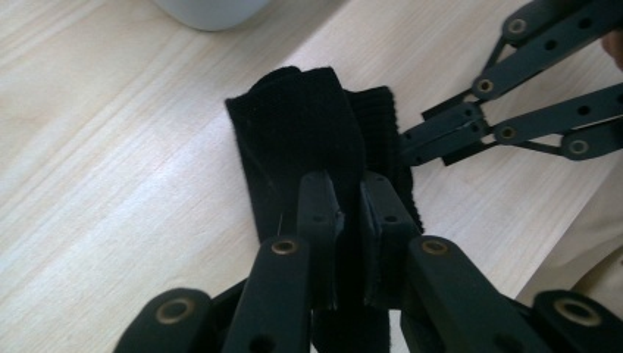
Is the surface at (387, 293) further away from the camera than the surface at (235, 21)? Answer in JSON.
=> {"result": false}
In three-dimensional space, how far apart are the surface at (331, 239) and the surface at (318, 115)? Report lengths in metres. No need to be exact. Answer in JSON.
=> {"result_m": 0.04}
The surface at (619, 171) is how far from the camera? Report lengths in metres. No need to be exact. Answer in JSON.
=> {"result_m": 0.23}
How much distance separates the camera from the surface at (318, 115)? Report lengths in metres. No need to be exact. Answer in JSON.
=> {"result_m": 0.09}
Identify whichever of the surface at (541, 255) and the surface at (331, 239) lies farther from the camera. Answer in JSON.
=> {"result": "surface at (541, 255)"}
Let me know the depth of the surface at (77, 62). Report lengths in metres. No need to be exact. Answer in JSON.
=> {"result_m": 0.15}
